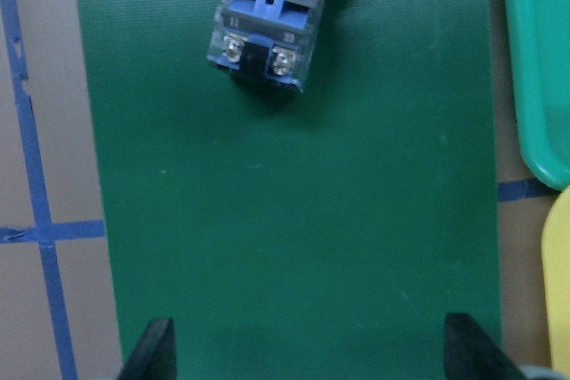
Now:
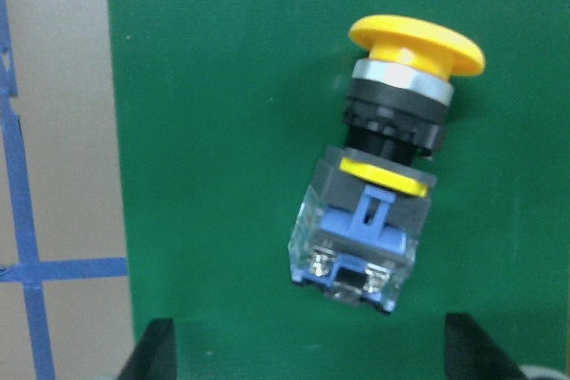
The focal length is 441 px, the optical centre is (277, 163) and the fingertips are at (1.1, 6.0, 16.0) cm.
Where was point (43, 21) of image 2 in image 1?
[46, 12]
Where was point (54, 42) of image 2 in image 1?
[56, 30]
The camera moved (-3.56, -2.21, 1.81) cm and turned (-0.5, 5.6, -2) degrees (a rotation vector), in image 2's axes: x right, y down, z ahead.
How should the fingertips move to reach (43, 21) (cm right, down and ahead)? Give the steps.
Match in image 1: (46, 12)
Lens distortion: small
Without the rotation = (46, 12) rotated by (0.5, -5.6, 2) degrees = (-7, -11)
Shift in x = -7 - 43 = -50 px
Pixels from centre = -7 - 277 = -284 px
Depth = (focal length · move right - pixels from centre · move ahead) / shift = (441 · (-3.56) - (-284) · 1.81) / (-50) = (-1569.96 - (-514.04)) / (-50) = -1055.92 / (-50) = 21.1 cm
Right of the camera = (x - centre x) · depth / focal length = (43 - 277) · 21.1 / 441 = -11.2 cm
Down from the camera = (y - centre y) · depth / focal length = (21 - 163) · 21.1 / 441 = -6.8 cm
Offset = (right, down, depth) - fingertips = (-11.2, -6.8, 21.1) - (1.1, 6.0, 16.0) = (-12.3, -12.8, 5.1) cm
Would closing now pinch that exact spot? no
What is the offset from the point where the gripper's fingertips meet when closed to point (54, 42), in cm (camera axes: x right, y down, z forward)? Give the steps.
Match in image 1: (56, 30)
Lens distortion: small
Without the rotation = (56, 30) rotated by (0.5, -5.6, 2) degrees = (4, 9)
Shift in x = 4 - 54 = -50 px
Pixels from centre = 4 - 277 = -273 px
Depth = (focal length · move right - pixels from centre · move ahead) / shift = (441 · (-3.56) - (-273) · 1.81) / (-50) = (-1569.96 - (-494.13)) / (-50) = -1075.83 / (-50) = 21.5 cm
Right of the camera = (x - centre x) · depth / focal length = (54 - 277) · 21.5 / 441 = -10.9 cm
Down from the camera = (y - centre y) · depth / focal length = (42 - 163) · 21.5 / 441 = -5.9 cm
Offset = (right, down, depth) - fingertips = (-10.9, -5.9, 21.5) - (1.1, 6.0, 16.0) = (-12.0, -11.9, 5.5) cm
Would closing now pinch that exact spot? no
